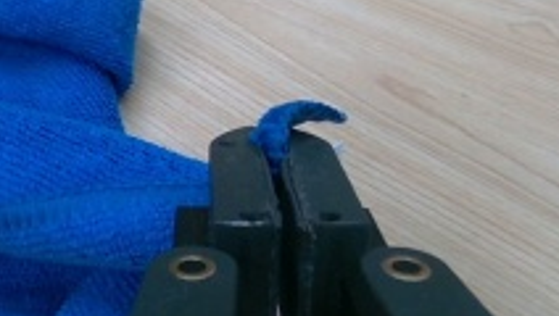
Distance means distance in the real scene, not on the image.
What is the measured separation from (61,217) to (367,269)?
5.7 centimetres

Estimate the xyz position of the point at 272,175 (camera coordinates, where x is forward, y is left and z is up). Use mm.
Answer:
(95, 1, -3)

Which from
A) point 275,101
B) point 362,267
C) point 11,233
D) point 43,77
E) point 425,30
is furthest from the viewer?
point 425,30

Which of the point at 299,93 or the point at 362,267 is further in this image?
the point at 299,93

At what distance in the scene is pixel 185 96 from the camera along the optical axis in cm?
20.0

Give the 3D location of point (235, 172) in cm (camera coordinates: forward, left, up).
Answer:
(9.0, 0.7, -0.2)

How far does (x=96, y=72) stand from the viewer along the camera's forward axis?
18.9 cm

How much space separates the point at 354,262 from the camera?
7.6 centimetres

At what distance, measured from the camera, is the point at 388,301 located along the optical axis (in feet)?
0.22

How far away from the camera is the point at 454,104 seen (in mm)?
208

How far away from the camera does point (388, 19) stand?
0.754ft

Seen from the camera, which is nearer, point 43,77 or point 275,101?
point 43,77

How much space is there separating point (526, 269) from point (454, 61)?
0.08 meters

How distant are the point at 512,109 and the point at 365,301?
16.0 cm

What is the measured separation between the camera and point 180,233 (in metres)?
0.08

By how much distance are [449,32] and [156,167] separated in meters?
0.14

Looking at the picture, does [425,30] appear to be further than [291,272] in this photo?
Yes

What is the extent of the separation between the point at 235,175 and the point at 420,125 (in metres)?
0.12

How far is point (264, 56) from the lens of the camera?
8.40 inches

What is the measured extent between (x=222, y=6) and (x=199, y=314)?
0.600 feet

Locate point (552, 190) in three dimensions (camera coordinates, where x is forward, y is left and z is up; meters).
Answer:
(0.191, -0.085, -0.010)

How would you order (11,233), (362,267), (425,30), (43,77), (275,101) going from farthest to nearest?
(425,30) > (275,101) > (43,77) > (11,233) > (362,267)

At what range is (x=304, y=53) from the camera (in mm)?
216
